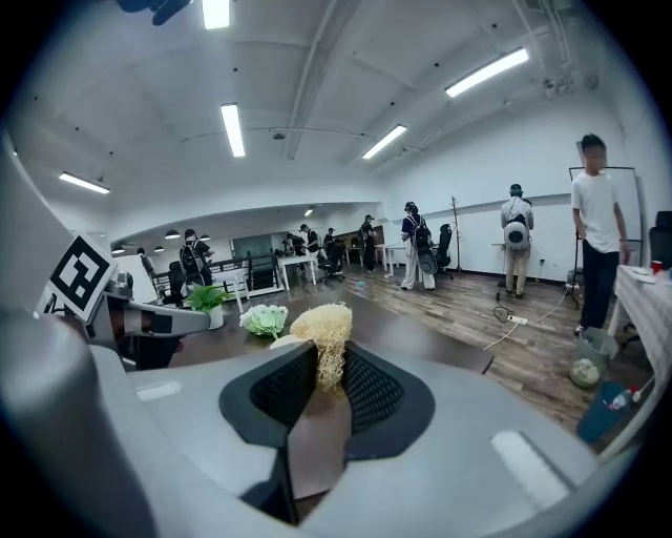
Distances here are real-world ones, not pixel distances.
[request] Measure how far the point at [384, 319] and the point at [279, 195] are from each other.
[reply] 378 centimetres
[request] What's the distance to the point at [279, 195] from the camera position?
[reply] 349 centimetres
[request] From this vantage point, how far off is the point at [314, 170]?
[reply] 367 centimetres
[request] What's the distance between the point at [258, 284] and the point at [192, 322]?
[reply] 421 centimetres
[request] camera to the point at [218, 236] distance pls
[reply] 401 centimetres
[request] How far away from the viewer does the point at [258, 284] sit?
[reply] 393 centimetres
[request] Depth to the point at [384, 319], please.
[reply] 51 centimetres
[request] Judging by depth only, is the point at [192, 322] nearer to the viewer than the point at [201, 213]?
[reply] yes
